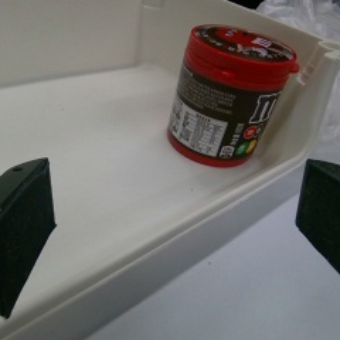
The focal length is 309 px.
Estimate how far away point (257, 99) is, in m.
0.176
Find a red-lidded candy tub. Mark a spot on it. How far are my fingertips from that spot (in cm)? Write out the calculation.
Where the fingertips would meet: pixel (172, 175), depth: about 11.2 cm
Red-lidded candy tub: pixel (226, 99), depth: about 17.7 cm
Ahead = object depth - fingertip depth = 17.7 - 11.2 = 6.5 cm
Right of the fingertips: about 3.7 cm
Down from the fingertips: about -4.2 cm
Total distance = sqrt(ahead^2 + right^2 + down^2) = sqrt(6.5^2 + 3.7^2 + (-4.2)^2) = 8.6 cm
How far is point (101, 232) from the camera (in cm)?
15.5
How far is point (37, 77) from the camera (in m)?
0.262
